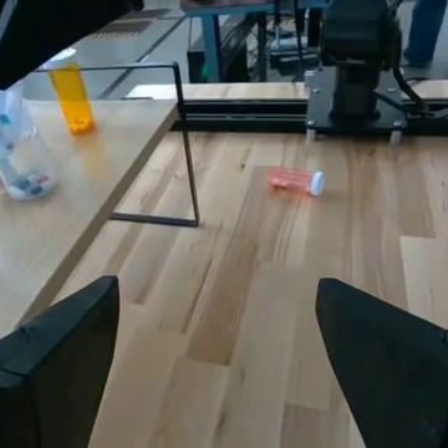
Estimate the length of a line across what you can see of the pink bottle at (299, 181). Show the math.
True span ≈ 6.5 cm
Opposite edges: (268, 178), (323, 184)
Span in pixels = sqrt((323 - 268)^2 + (184 - 178)^2) = 55 px
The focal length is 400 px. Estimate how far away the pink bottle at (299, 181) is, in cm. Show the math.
Distance = focal length * true span / span in pixels = 400 * 6.5 / 55 = 47.3 cm
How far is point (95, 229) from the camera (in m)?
0.247
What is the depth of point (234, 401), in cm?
29.3
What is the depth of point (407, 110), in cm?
52.2
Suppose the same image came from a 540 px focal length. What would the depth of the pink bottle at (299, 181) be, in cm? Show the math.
Distance = focal length * true span / span in pixels = 540 * 6.5 / 55 = 63.8 cm
